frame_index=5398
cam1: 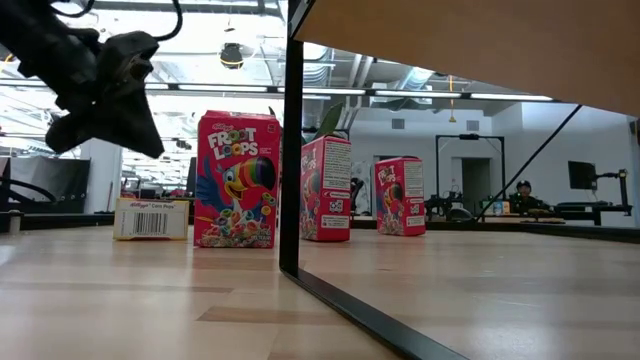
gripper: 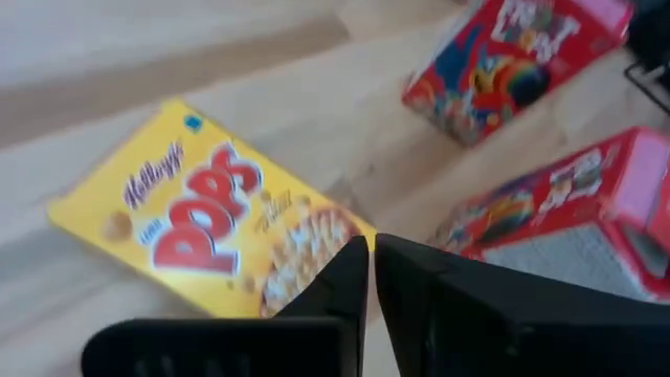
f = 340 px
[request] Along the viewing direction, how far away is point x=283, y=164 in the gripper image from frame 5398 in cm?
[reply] approx. 21.6 centimetres
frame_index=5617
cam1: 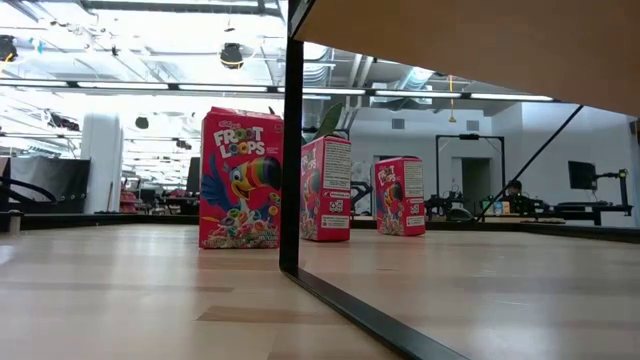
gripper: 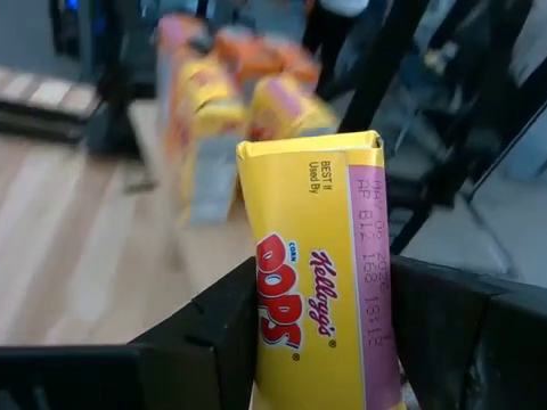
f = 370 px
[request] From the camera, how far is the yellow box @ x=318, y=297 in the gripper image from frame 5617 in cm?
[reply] approx. 8.8 centimetres
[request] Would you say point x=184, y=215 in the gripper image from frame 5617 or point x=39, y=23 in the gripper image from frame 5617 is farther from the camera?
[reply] point x=39, y=23 in the gripper image from frame 5617
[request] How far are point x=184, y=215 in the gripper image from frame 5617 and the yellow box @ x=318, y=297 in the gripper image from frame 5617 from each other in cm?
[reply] approx. 27.4 centimetres
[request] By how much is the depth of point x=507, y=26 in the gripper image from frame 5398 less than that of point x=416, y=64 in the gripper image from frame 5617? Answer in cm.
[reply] 224.4 centimetres
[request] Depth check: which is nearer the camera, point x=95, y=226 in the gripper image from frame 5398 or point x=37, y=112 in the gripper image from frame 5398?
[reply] point x=95, y=226 in the gripper image from frame 5398
